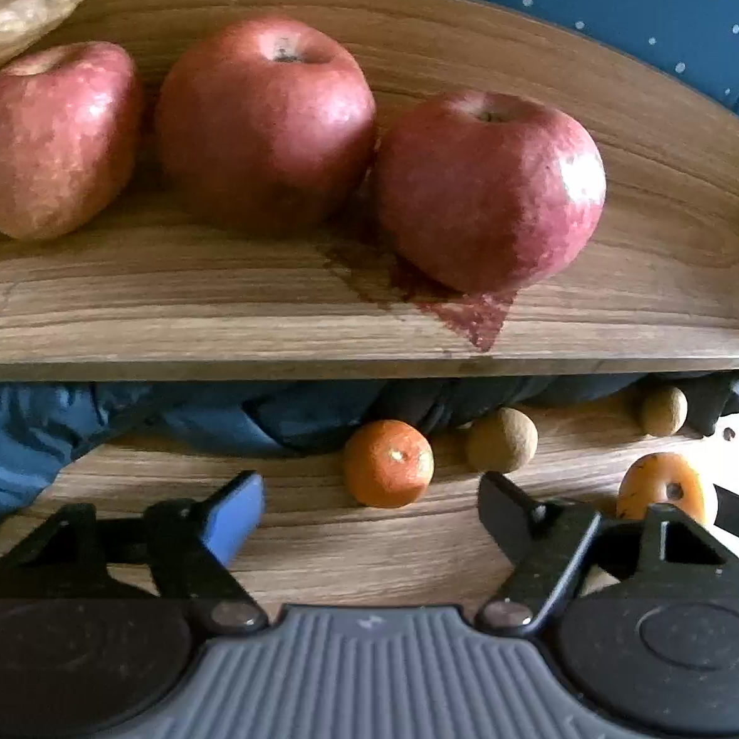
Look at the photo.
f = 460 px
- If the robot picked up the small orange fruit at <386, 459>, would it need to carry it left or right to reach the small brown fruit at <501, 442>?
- Right.
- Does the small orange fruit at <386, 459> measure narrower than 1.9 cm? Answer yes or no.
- No.
